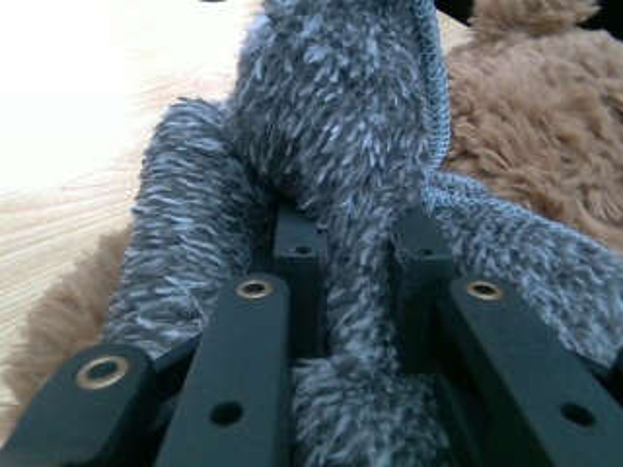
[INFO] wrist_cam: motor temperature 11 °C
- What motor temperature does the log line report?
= The log line reports a motor temperature of 11 °C.
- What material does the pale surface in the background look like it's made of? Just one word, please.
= Wood
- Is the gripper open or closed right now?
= It is partly closed, with its fingers pinching something between them.
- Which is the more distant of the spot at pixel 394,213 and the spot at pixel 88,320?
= spot at pixel 88,320
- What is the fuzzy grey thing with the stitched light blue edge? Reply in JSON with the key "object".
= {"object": "cloth"}
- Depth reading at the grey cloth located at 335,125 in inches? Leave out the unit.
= 3.7
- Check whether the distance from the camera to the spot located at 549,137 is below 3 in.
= No.
